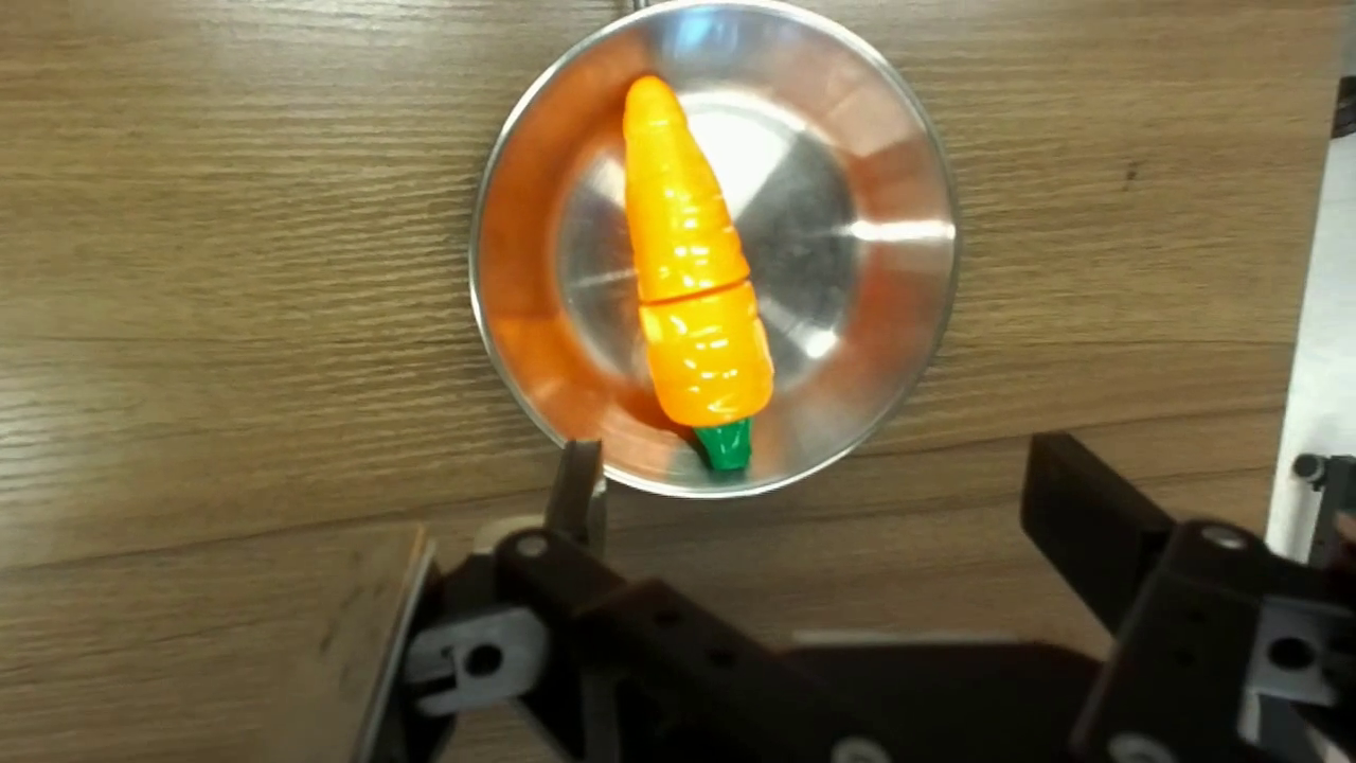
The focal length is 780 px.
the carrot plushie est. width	31 millimetres
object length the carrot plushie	115 millimetres
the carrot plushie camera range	211 millimetres
